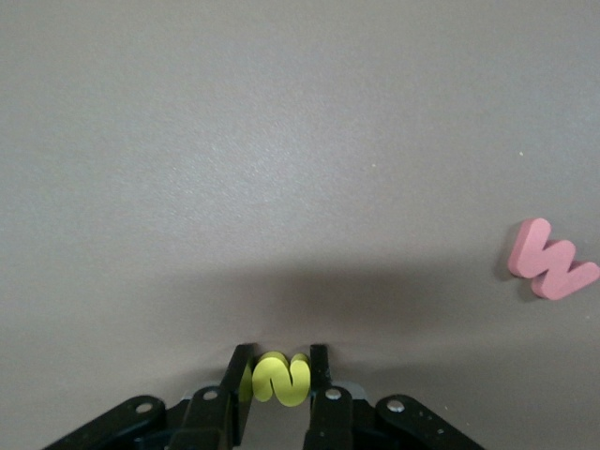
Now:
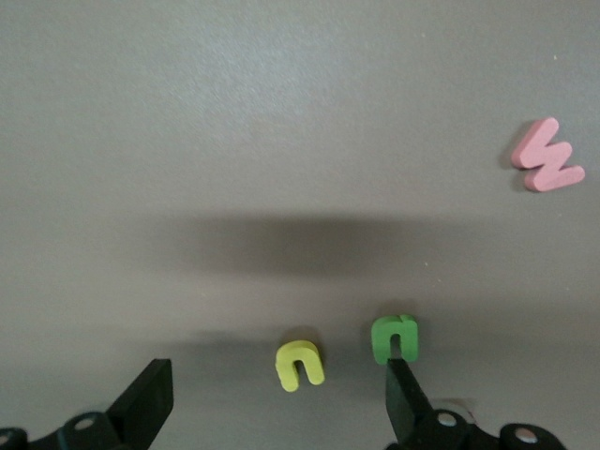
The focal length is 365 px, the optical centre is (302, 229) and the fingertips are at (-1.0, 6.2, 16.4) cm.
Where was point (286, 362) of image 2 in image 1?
out of view
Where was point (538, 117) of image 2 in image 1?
[524, 219]
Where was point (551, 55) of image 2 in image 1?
[517, 153]
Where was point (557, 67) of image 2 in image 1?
[527, 163]
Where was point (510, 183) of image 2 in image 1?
[516, 293]
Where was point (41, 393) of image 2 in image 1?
out of view
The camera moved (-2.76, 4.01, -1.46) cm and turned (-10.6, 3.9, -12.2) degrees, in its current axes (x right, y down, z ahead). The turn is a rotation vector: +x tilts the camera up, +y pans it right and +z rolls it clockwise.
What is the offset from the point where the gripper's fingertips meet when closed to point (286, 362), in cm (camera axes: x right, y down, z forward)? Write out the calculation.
In image 1: out of view, so can't triangulate
Depth by eye ≈ 19.4 cm
Right of the camera = (x − centre x) × depth ÷ focal length = (286 − 302) × 19.4 ÷ 365 = -0.9 cm
Down from the camera = (y − centre y) × depth ÷ focal length = (362 − 229) × 19.4 ÷ 365 = 7.1 cm
From the fingertips = (right, down, depth) − fingertips = (-0.9, 7.1, 19.4) − (-1.0, 6.2, 16.4) = (0.1, 0.9, 3.0) cm
If I closed now, would that point be between the fingertips? no
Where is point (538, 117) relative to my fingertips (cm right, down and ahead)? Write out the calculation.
In image 1: (524, 219)
Lens distortion: small
Corrected for the turn = (524, 219) rotated by (10.6, -3.9, 12.2) degrees = (498, 196)
Parallax in y = 196 − 117 = 79 px
Pixels from centre = 196 − 229 = -33 px
Depth = (focal length × move down − pixels from centre × move ahead) ÷ parallax = (365 × 4.01 − (-33) × (-1.46)) ÷ 79 = (1463.65 − 48.18) ÷ 79 = 1415.47 ÷ 79 = 17.9 cm
Right of the camera ≈ 11.8 cm
Down from the camera ≈ -5.5 cm
From the fingertips = (right, down, depth) − fingertips = (11.8, -5.5, 17.9) − (-1.0, 6.2, 16.4) = (12.8, -11.7, 1.5) cm
If I closed now, would that point be between the fingertips? no
